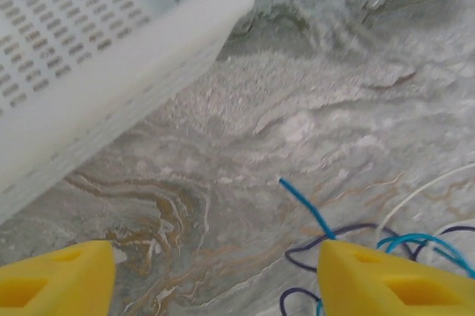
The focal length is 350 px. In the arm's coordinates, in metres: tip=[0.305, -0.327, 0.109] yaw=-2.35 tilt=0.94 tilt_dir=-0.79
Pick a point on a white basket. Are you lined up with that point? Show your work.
White basket: at (67, 26)
Where the gripper would land, going straight down: (212, 284)
Offset right in the image ≈ -0.099 m
Offset up in the image ≈ 0.159 m
Image right, in the arm's axes = (cos(yaw), sin(yaw)) = (cos(-2.35), sin(-2.35)) = (-0.703, -0.711)
Image up, in the arm's axes = (-sin(yaw), cos(yaw)) = (0.711, -0.703)
Move = offset right * image right + offset up * image up = -0.099 * (-0.703, -0.711) + 0.159 * (0.711, -0.703) = (0.183, -0.041) m
New position = tip + move = (0.305, -0.327) + (0.183, -0.041) = (0.488, -0.368) m
Distance to move = sqrt(0.183^2 + (-0.041)^2) = 0.188 m
Lined up (within 0.02 m)? 0.188 >= 0.02, so no
